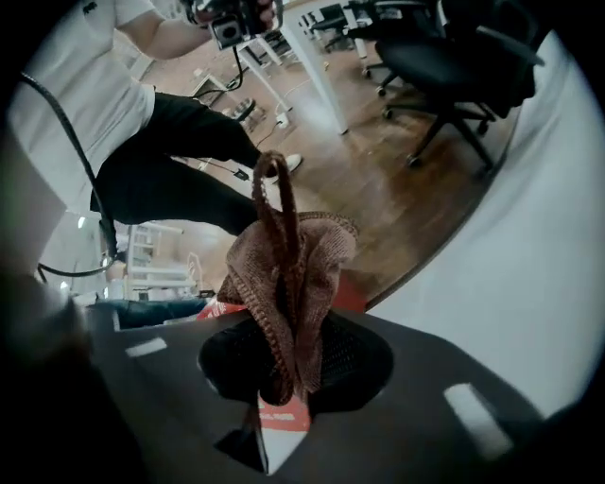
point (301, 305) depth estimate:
8 centimetres
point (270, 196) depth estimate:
88 centimetres
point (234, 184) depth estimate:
110 centimetres
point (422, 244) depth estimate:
48 centimetres
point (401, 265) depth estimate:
51 centimetres
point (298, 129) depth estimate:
86 centimetres
